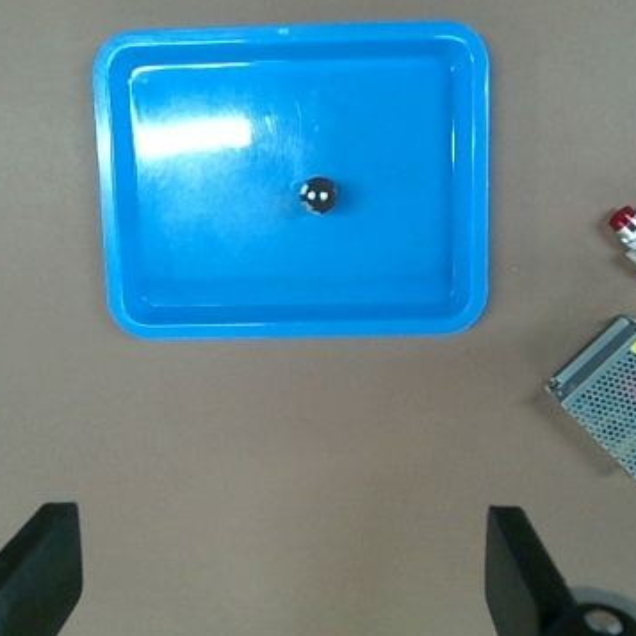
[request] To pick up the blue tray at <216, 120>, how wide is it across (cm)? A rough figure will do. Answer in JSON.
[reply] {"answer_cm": 33}
